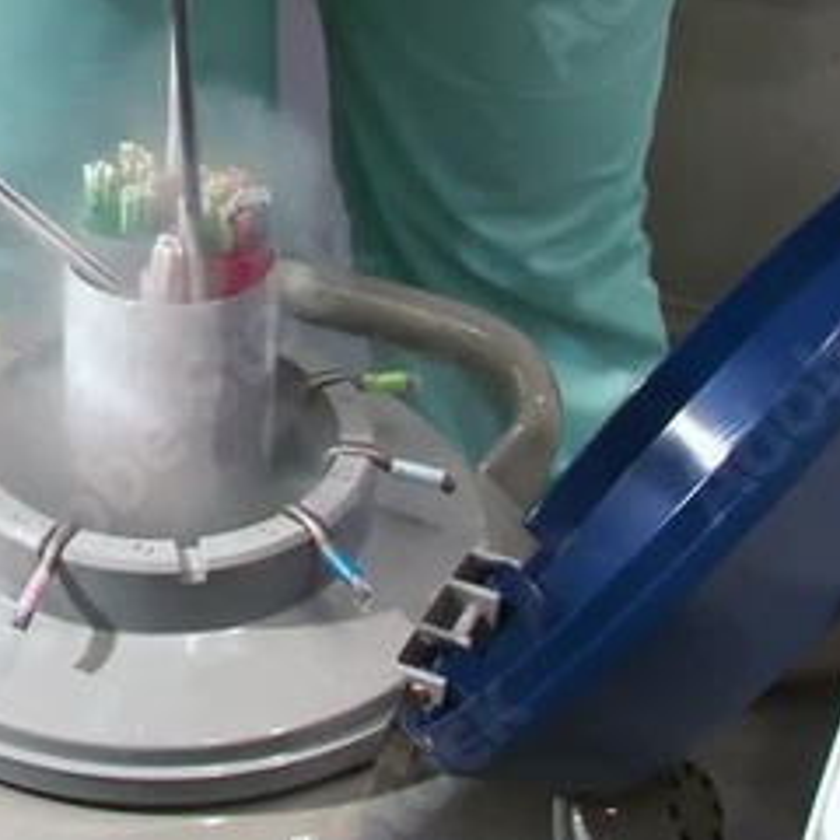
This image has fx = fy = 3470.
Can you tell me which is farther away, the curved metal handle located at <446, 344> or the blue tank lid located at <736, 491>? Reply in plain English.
Looks like the curved metal handle.

